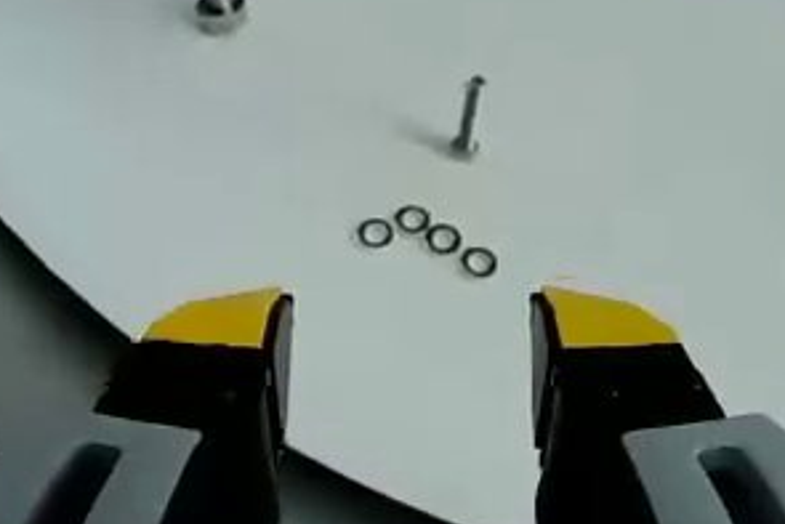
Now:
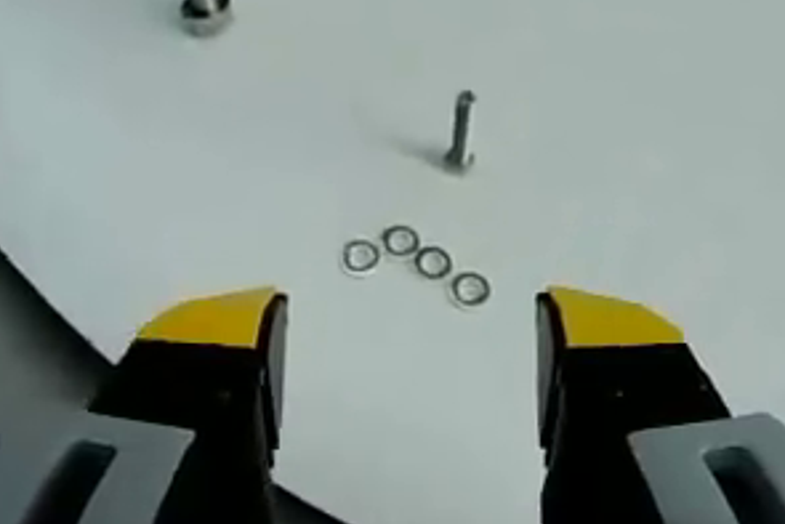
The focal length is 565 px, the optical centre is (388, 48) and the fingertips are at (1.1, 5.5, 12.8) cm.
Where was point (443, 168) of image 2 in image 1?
[449, 155]
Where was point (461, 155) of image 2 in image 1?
[467, 143]
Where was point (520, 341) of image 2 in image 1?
[517, 336]
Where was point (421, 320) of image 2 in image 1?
[431, 293]
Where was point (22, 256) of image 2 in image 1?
[31, 229]
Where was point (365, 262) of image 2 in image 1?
[380, 238]
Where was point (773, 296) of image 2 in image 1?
[754, 276]
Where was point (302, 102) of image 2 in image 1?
[314, 94]
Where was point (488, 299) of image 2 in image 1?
[495, 271]
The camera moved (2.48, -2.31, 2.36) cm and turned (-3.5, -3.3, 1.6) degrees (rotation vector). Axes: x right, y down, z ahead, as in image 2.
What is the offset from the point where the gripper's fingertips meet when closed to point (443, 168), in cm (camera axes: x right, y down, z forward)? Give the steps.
Match in image 1: (449, 155)
Lens distortion: small
Corrected for the turn = (449, 155) rotated by (3.5, 3.3, -1.6) degrees = (484, 118)
Shift in y = 118 - 168 = -50 px
Pixels from centre = 118 - 48 = 70 px
Depth = (focal length * move down - pixels from centre * move ahead) / shift = (565 * (-2.31) - 70 * 2.36) / (-50) = (-1305.15 - 165.2) / (-50) = -1470.35 / (-50) = 29.4 cm
Right of the camera = (x - centre x) * depth / focal length = (443 - 388) * 29.4 / 565 = 2.9 cm
Down from the camera = (y - centre y) * depth / focal length = (168 - 48) * 29.4 / 565 = 6.2 cm
From the fingertips = (right, down, depth) - fingertips = (2.9, 6.2, 29.4) - (1.1, 5.5, 12.8) = (1.8, 0.7, 16.6) cm
Between the fingers? no
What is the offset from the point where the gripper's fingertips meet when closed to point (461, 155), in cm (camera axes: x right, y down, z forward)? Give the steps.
Match in image 1: (467, 143)
Lens distortion: small
Corrected for the turn = (467, 143) rotated by (3.5, 3.3, -1.6) degrees = (502, 106)
Shift in y = 106 - 155 = -49 px
Pixels from centre = 106 - 48 = 58 px
Depth = (focal length * move down - pixels from centre * move ahead) / shift = (565 * (-2.31) - 58 * 2.36) / (-49) = (-1305.15 - 136.88) / (-49) = -1442.03 / (-49) = 29.4 cm
Right of the camera = (x - centre x) * depth / focal length = (461 - 388) * 29.4 / 565 = 3.8 cm
Down from the camera = (y - centre y) * depth / focal length = (155 - 48) * 29.4 / 565 = 5.6 cm
From the fingertips = (right, down, depth) - fingertips = (3.8, 5.6, 29.4) - (1.1, 5.5, 12.8) = (2.7, 0.1, 16.6) cm
Between the fingers? no
